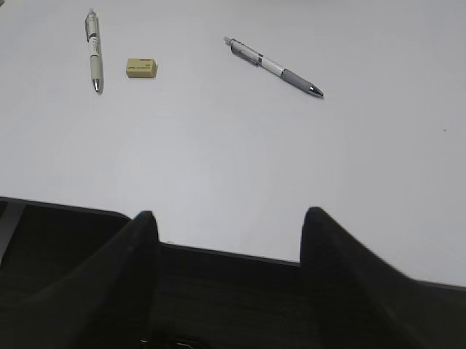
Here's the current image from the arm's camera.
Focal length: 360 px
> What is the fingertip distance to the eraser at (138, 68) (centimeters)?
about 35.5 cm
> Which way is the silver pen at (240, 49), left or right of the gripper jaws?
right
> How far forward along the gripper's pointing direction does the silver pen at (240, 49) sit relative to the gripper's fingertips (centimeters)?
about 35.4 cm
